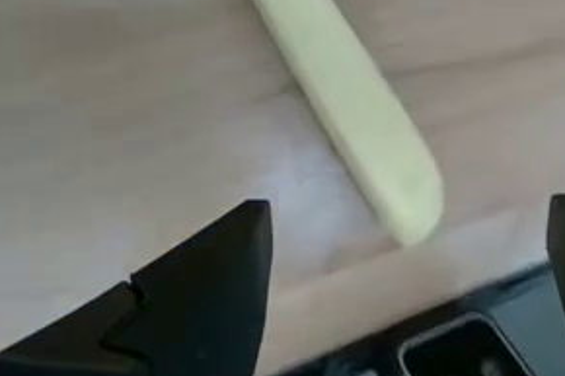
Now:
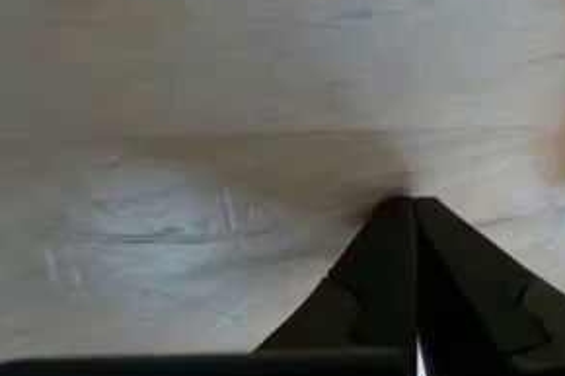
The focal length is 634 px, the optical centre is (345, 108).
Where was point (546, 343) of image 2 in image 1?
on the gripper
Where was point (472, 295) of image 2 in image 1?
on the gripper
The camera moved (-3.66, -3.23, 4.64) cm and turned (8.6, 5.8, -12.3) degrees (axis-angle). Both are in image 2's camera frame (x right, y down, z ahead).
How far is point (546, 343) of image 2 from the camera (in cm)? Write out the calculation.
Match in image 1: it moves with the camera, so can't triangulate
Depth: about 5.8 cm
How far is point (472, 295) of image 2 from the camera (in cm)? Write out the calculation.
Match in image 1: it moves with the camera, so can't triangulate
Depth: about 6.9 cm
